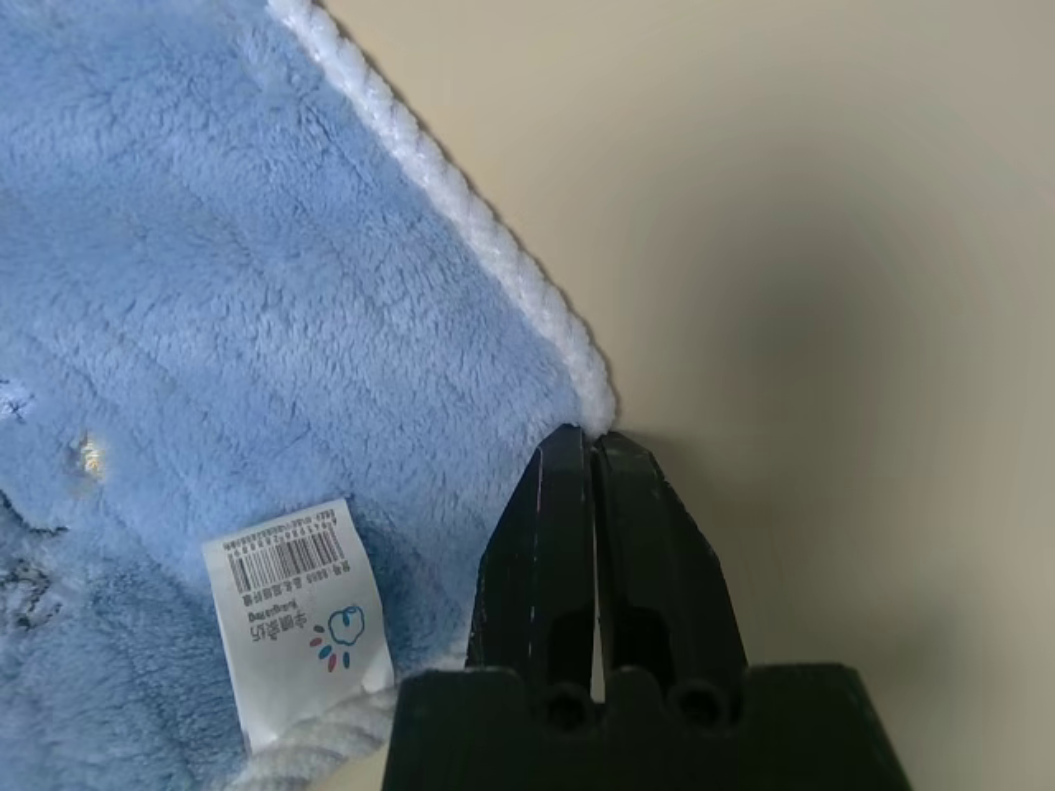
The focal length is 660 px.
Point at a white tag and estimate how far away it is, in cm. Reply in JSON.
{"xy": [297, 610], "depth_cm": 11.5}
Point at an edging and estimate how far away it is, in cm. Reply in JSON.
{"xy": [493, 248], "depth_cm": 12.9}
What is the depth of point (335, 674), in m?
0.114
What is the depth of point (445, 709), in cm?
6.3
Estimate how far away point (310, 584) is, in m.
0.116
